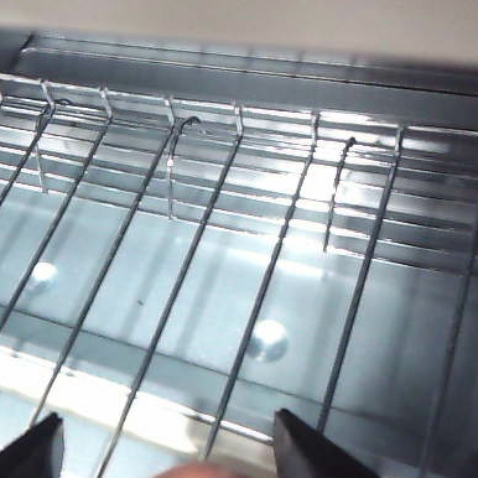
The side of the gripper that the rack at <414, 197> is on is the right.
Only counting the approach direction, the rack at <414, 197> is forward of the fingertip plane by 11.9 cm.
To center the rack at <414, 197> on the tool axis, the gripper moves 9.8 cm right and 2.7 cm up.
